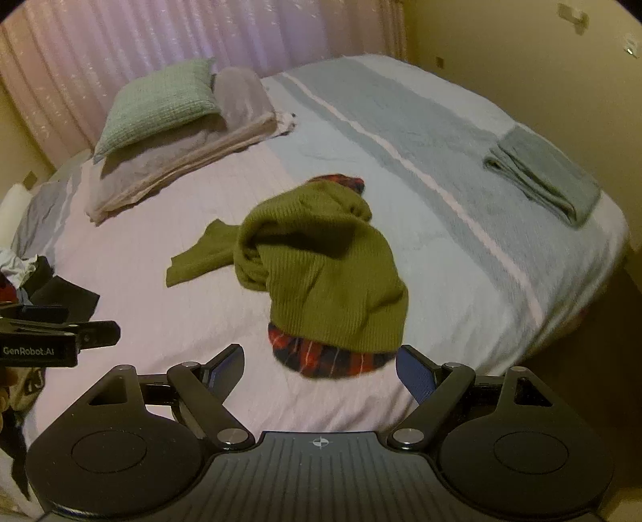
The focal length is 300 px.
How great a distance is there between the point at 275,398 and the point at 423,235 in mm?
411

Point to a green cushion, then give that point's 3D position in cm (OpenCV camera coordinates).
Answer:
(161, 99), at (-48.9, -55.9, 71.8)

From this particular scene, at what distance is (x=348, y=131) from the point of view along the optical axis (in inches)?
32.71

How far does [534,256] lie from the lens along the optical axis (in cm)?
45.9

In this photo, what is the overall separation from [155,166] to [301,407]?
2.749 feet

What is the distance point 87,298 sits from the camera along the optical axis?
0.61 meters

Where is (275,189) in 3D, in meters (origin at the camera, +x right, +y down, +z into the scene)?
(-0.103, -0.224, 0.735)

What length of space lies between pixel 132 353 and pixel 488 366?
2.211 ft

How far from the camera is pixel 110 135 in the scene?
69.1 centimetres

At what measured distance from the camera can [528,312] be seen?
418 millimetres

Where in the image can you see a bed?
(461, 209)

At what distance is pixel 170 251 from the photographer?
0.67m

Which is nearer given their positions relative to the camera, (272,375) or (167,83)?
(272,375)

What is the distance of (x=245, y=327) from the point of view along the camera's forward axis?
51.4cm

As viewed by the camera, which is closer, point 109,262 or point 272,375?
point 272,375

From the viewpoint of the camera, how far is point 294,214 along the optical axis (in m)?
0.50

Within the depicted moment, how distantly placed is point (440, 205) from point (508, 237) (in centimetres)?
16.7

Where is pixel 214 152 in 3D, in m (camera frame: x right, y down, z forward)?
(-0.333, -0.409, 0.875)

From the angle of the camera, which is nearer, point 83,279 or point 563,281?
point 563,281
